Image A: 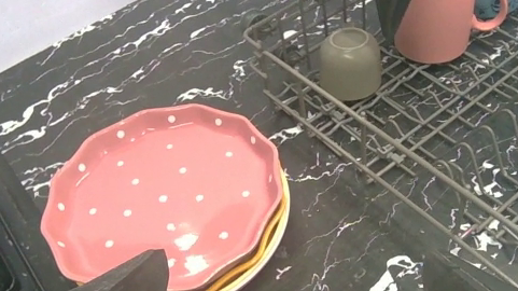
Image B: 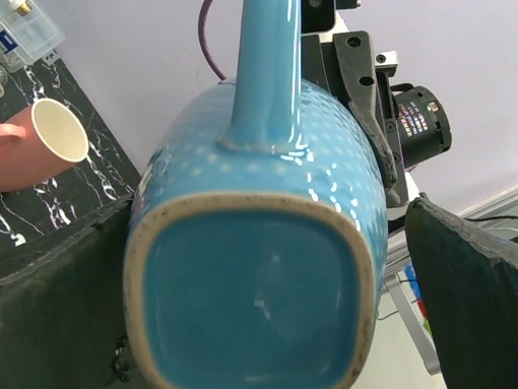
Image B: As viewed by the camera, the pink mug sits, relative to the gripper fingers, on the left.
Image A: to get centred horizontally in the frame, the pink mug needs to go left.
